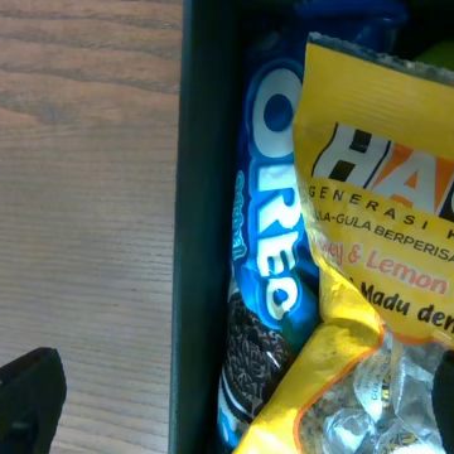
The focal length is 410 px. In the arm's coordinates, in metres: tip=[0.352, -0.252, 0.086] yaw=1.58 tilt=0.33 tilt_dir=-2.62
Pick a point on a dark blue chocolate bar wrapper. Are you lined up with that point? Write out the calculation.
Dark blue chocolate bar wrapper: at (274, 319)
Where the gripper would land: (263, 307)
Error right in the image ≈ 0.004 m
Error up in the image ≈ -0.004 m
Image right, in the arm's axes = (cos(yaw), sin(yaw)) = (cos(1.58), sin(1.58)) = (-0.009, 1.000)
Image up, in the arm's axes = (-sin(yaw), cos(yaw)) = (-1.000, -0.009)
Move = error right × image right + error up × image up = 0.004 × (-0.009, 1.000) + (-0.004) × (-1.000, -0.009) = (0.004, 0.004) m
Target = tip + move = (0.352, -0.252) + (0.004, 0.004) = (0.356, -0.248) m
Length of the move = √(0.004² + 0.004²) = 0.006 m
Lined up (within 0.02 m)? 0.006 < 0.02, so yes
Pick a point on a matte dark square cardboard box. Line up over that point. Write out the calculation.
Matte dark square cardboard box: at (445, 19)
Where the gripper would land: (263, 307)
Error right in the image ≈ 0.062 m
Error up in the image ≈ 0.100 m
Image right, in the arm's axes = (cos(yaw), sin(yaw)) = (cos(1.58), sin(1.58)) = (-0.009, 1.000)
Image up, in the arm's axes = (-sin(yaw), cos(yaw)) = (-1.000, -0.009)
Move = error right × image right + error up × image up = 0.062 × (-0.009, 1.000) + 0.100 × (-1.000, -0.009) = (-0.101, 0.061) m
Target = tip + move = (0.352, -0.252) + (-0.101, 0.061) = (0.251, -0.191) m
Length of the move = √((-0.101)² + 0.061²) = 0.118 m
Lined up already (within 0.02 m)? 0.118 ≥ 0.02, so no
